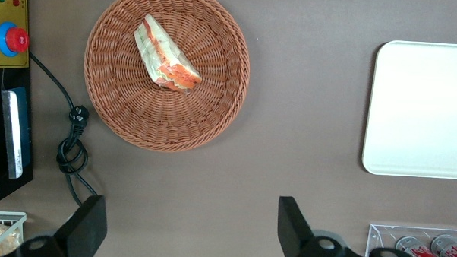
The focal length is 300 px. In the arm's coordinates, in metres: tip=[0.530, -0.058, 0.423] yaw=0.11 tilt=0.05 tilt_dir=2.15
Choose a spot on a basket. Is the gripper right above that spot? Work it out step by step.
Basket: at (222, 110)
Going straight down, the gripper lands at: (213, 108)
Offset right in the picture ≈ 0.018 m
Offset up in the picture ≈ -0.003 m
Picture right, in the arm's axes = (cos(yaw), sin(yaw)) = (cos(0.11), sin(0.11)) = (0.994, 0.110)
Picture up, in the arm's axes = (-sin(yaw), cos(yaw)) = (-0.110, 0.994)
Move = offset right × picture right + offset up × picture up = 0.018 × (0.994, 0.110) + (-0.003) × (-0.110, 0.994) = (0.018, -0.001) m
Target = tip + move = (0.530, -0.058) + (0.018, -0.001) = (0.548, -0.059) m
Distance to move = √(0.018² + (-0.001)²) = 0.018 m
Lined up (within 0.02 m)? 0.018 < 0.02, so yes
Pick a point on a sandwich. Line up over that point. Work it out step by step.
Sandwich: at (165, 63)
Going straight down, the gripper lands at: (213, 108)
Offset right in the picture ≈ -0.066 m
Offset up in the picture ≈ 0.082 m
Picture right, in the arm's axes = (cos(yaw), sin(yaw)) = (cos(0.11), sin(0.11)) = (0.994, 0.110)
Picture up, in the arm's axes = (-sin(yaw), cos(yaw)) = (-0.110, 0.994)
Move = offset right × picture right + offset up × picture up = -0.066 × (0.994, 0.110) + 0.082 × (-0.110, 0.994) = (-0.075, 0.074) m
Target = tip + move = (0.530, -0.058) + (-0.075, 0.074) = (0.455, 0.016) m
Distance to move = √((-0.075)² + 0.074²) = 0.105 m
Lined up to begin with (within 0.02 m)? 0.105 ≥ 0.02, so no
